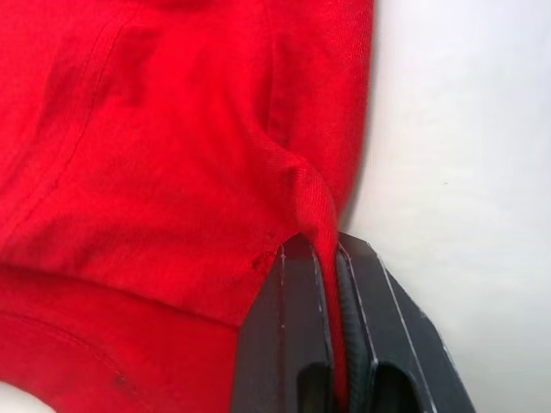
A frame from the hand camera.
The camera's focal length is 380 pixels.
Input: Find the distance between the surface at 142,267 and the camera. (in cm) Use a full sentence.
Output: Seen from the camera, the surface at 142,267 lies at a depth of 9.8 cm.
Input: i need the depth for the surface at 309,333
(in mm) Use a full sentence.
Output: The camera is separated from the surface at 309,333 by 60 mm.
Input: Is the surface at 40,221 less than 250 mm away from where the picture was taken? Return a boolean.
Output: true
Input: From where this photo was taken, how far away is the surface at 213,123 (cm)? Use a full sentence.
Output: Measured from the camera, the surface at 213,123 is 11.0 cm away.
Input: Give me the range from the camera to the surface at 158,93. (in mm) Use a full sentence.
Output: The surface at 158,93 appears at a camera distance of 119 mm.
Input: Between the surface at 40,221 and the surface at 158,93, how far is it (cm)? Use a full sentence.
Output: From the surface at 158,93 to the surface at 40,221 it is 5.0 cm.
